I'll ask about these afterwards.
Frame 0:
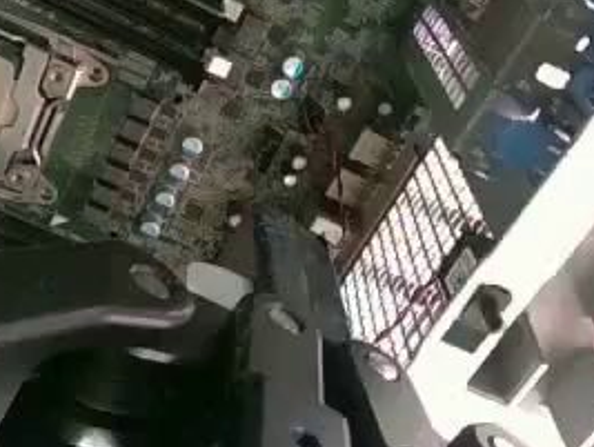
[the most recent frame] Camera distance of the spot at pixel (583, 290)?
~40.8 cm.

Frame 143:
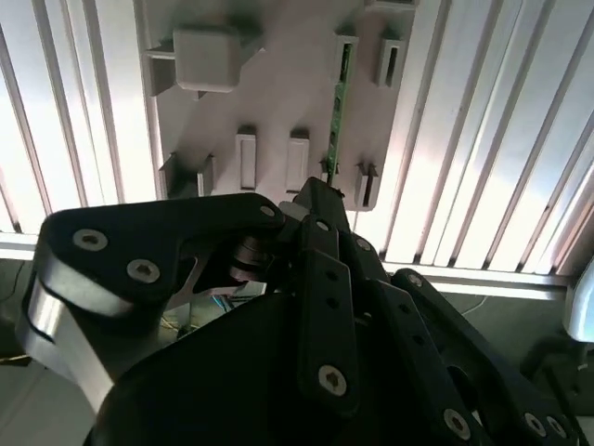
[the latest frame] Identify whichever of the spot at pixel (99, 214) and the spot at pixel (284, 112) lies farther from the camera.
The spot at pixel (284, 112).

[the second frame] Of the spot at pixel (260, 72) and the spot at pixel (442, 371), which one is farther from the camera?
The spot at pixel (260, 72).

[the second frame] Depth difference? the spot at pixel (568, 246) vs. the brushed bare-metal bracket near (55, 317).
~32.6 cm.

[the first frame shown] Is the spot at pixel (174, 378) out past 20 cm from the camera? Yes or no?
No.

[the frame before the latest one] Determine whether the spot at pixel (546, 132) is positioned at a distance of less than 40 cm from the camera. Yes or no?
Yes.

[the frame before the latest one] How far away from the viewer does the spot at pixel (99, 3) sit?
~32.6 cm.

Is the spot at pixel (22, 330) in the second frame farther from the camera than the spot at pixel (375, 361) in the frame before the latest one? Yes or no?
No.

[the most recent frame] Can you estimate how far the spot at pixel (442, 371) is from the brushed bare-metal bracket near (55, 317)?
~8.1 cm.

